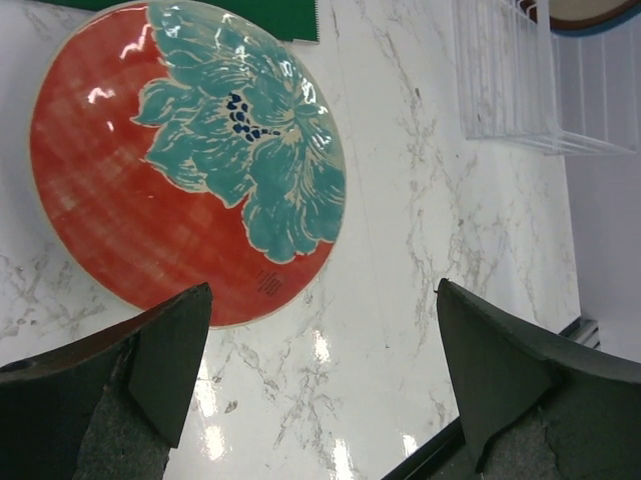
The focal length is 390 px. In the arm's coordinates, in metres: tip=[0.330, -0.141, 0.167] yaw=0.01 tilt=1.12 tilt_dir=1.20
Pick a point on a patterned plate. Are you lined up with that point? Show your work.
Patterned plate: pixel (187, 164)
Spot straight below the gripper: (187, 288)
Error right in the picture ≈ -0.007 m
Error up in the picture ≈ 0.084 m
Picture right, in the arm's axes = (cos(yaw), sin(yaw)) = (cos(0.01), sin(0.01)) = (1.000, 0.010)
Picture up, in the arm's axes = (-sin(yaw), cos(yaw)) = (-0.010, 1.000)
Move = error right × picture right + error up × picture up = -0.007 × (1.000, 0.010) + 0.084 × (-0.010, 1.000) = (-0.008, 0.084) m
Target = tip + move = (0.330, -0.141) + (-0.008, 0.084) = (0.322, -0.057) m
Length of the move = √((-0.008)² + 0.084²) = 0.084 m
Lined up (within 0.02 m)? 0.084 ≥ 0.02, so no
